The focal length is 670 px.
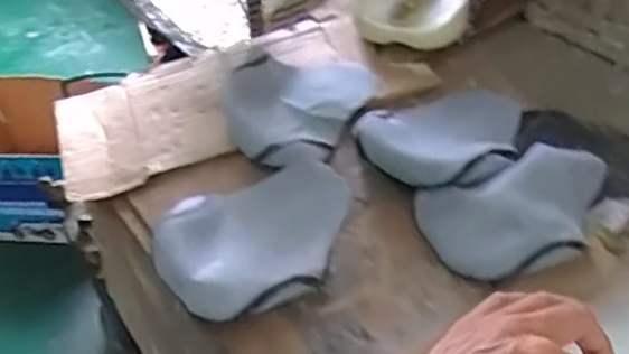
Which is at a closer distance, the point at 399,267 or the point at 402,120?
the point at 399,267

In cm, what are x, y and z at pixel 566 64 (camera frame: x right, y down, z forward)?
(43.1, -19.2, 113.8)

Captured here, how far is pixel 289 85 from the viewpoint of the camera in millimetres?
1091

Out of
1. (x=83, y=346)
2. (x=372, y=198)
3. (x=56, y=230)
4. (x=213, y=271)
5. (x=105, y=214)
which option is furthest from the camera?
(x=56, y=230)

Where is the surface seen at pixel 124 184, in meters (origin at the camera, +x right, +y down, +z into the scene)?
(-0.284, 0.011, 0.997)

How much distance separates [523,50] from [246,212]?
1.891ft

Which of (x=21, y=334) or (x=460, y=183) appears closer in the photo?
(x=460, y=183)

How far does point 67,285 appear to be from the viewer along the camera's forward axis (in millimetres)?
1778

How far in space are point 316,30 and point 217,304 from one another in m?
0.61

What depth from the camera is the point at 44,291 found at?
5.870 ft

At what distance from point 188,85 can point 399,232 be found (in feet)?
1.53

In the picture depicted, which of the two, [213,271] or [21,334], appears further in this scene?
[21,334]

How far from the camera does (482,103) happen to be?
1045mm

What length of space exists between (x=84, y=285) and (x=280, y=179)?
101.8 cm

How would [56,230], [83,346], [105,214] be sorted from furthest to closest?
[56,230] > [83,346] > [105,214]

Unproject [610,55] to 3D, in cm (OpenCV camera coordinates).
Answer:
(50.3, -20.6, 113.2)

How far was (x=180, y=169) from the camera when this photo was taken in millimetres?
1008

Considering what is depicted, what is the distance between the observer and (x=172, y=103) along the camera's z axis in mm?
1085

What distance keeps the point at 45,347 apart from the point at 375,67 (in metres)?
1.15

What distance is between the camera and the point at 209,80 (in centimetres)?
111.0

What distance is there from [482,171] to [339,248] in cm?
21.8

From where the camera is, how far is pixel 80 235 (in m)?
1.36

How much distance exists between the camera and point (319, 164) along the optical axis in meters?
0.95
